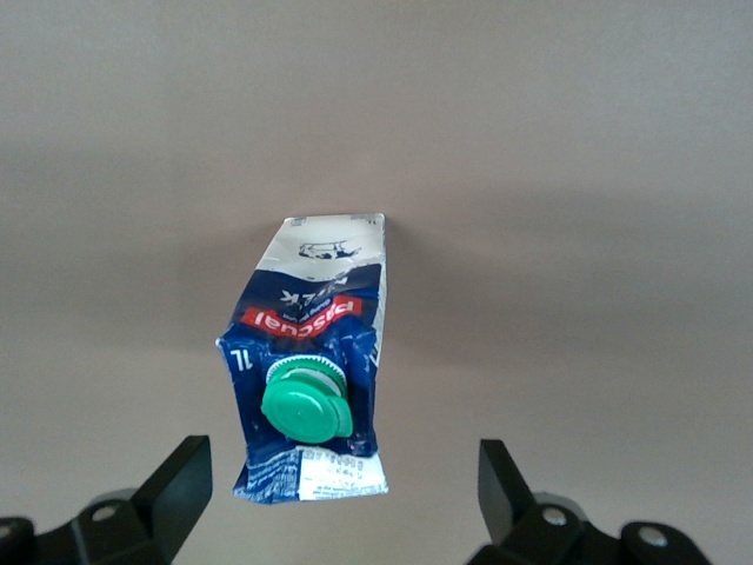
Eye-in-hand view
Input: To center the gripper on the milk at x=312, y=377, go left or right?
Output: left
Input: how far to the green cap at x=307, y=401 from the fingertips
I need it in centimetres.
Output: 2.3 cm
